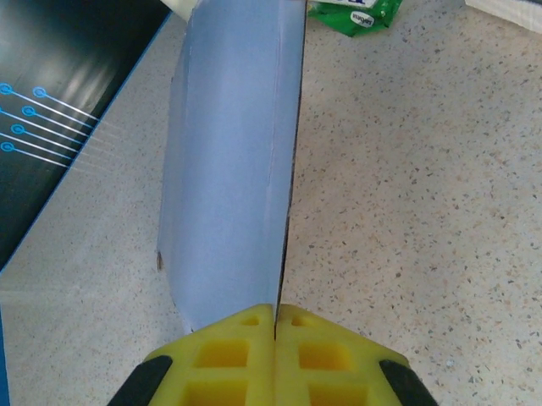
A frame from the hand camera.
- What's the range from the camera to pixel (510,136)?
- About 22 cm.
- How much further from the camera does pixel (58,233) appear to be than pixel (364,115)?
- About 26 cm.
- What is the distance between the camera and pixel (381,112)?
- About 28 cm.
